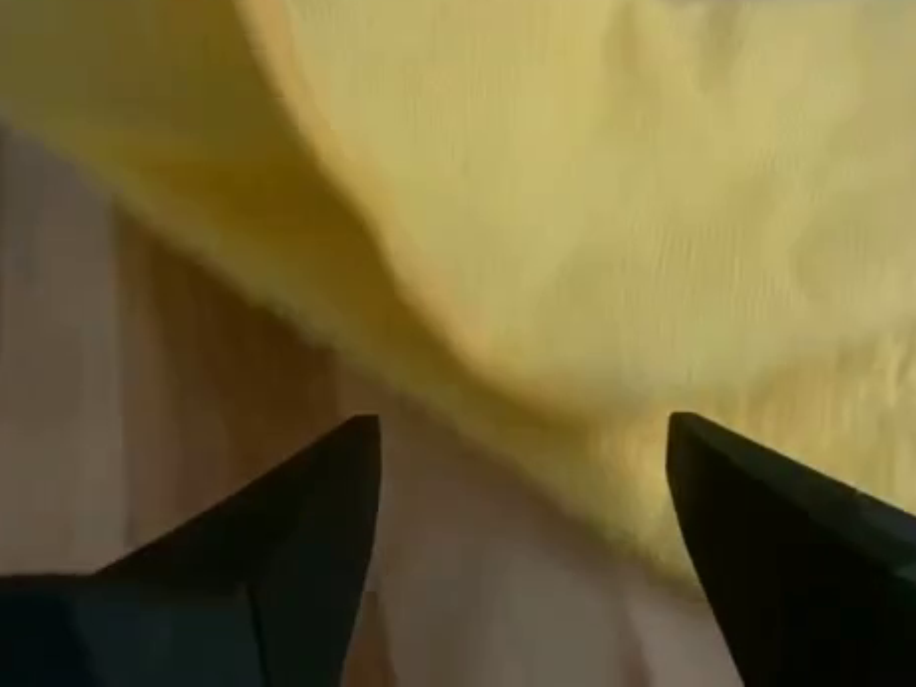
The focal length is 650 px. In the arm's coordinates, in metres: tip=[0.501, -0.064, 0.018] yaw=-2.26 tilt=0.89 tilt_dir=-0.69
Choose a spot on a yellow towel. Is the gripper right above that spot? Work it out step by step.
Yellow towel: pixel (620, 200)
Where the gripper would land: (522, 477)
Error right in the image ≈ 0.025 m
Error up in the image ≈ 0.063 m
Image right, in the arm's axes = (cos(yaw), sin(yaw)) = (cos(-2.26), sin(-2.26)) = (-0.636, -0.772)
Image up, in the arm's axes = (-sin(yaw), cos(yaw)) = (0.772, -0.636)
Move = error right × image right + error up × image up = 0.025 × (-0.636, -0.772) + 0.063 × (0.772, -0.636) = (0.033, -0.059) m
Goal = tip + move = (0.501, -0.064) + (0.033, -0.059) = (0.534, -0.123) m
Distance to move = √(0.033² + (-0.059)²) = 0.068 m
Lined up (within 0.02 m)? 0.068 ≥ 0.02, so no
